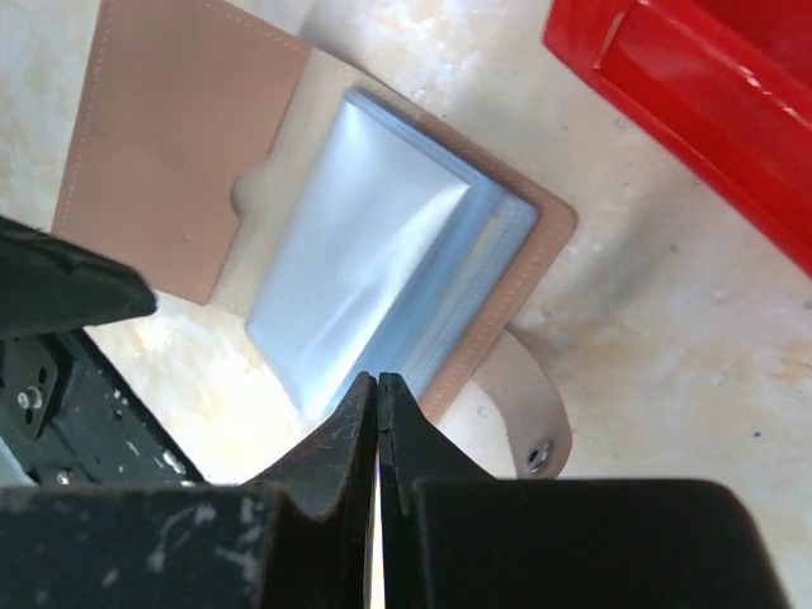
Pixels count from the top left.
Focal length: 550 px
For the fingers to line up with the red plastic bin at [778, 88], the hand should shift 7 centimeters to the right.
